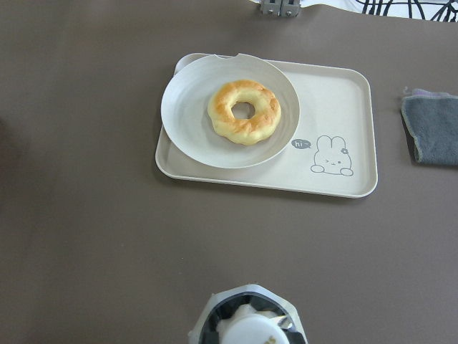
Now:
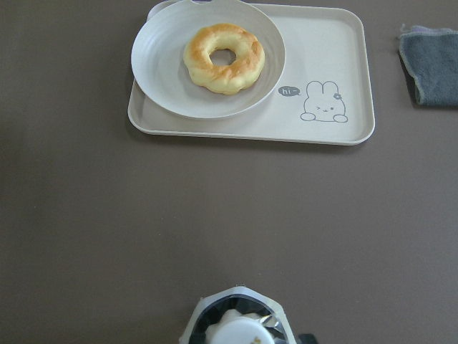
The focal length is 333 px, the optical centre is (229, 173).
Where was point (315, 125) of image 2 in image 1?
[323, 177]
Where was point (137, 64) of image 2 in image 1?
[166, 113]
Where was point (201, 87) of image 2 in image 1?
[222, 137]
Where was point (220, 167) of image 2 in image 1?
[237, 212]
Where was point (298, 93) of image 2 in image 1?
[309, 146]
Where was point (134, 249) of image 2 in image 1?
[157, 285]
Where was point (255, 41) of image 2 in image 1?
[273, 98]
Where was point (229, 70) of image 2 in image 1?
[249, 124]
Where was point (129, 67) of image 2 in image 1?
[157, 113]
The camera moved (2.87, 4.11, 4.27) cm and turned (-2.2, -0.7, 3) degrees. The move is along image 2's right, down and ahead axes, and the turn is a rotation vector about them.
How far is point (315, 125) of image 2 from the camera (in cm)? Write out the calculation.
Same point in image 1: (323, 177)
Lens distortion: small
With the camera's turn undone = (323, 177) rotated by (2.2, 0.7, -3) degrees = (327, 159)
Shift in y = 159 − 125 = 34 px
Pixels from centre = 159 − 173 = -14 px
Depth = (focal length × move down − pixels from centre × move ahead) ÷ shift = (333 × 4.11 − (-14) × 4.27) ÷ 34 = (1368.63 − (-59.78)) ÷ 34 = 1428.41 ÷ 34 = 42.0 cm
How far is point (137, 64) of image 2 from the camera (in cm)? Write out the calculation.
Same point in image 1: (166, 113)
Lens distortion: small
With the camera's turn undone = (166, 113) rotated by (2.2, 0.7, -3) degrees = (166, 103)
Shift in y = 103 − 64 = 39 px
Pixels from centre = 103 − 173 = -70 px
Depth = (focal length × move down − pixels from centre × move ahead) ÷ shift = (333 × 4.11 − (-70) × 4.27) ÷ 39 = (1368.63 − (-298.9)) ÷ 39 = 1667.53 ÷ 39 = 42.8 cm
